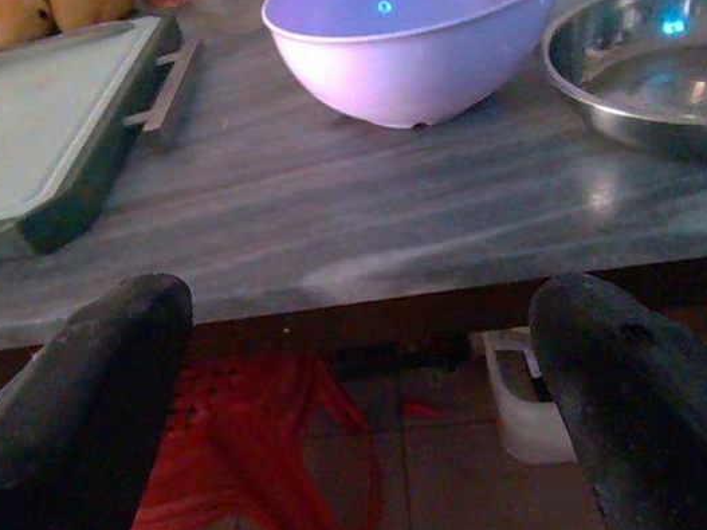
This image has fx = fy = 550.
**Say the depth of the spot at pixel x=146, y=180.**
Depth: 280 mm.

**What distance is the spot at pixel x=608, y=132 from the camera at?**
Approximately 219 mm.

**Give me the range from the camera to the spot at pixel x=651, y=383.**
Somewhere near 70 mm.

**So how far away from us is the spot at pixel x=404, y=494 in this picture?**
The depth is 842 mm.

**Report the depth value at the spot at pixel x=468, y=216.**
The spot at pixel x=468, y=216 sits about 211 mm away.

